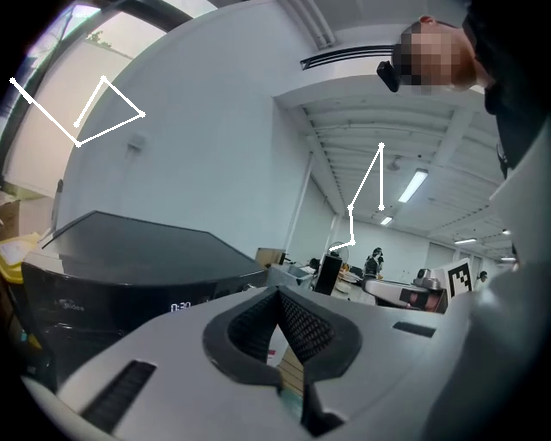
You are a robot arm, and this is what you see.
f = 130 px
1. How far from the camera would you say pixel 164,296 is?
17 centimeters
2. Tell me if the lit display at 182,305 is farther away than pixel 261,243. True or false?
false
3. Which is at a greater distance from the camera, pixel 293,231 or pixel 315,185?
pixel 315,185
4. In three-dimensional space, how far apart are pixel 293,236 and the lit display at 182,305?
253 centimeters
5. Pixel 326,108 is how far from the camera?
133 centimeters
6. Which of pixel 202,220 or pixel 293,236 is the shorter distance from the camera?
pixel 202,220
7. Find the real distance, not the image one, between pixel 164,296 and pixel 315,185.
327 centimeters
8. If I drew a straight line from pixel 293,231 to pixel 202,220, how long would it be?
145 centimeters
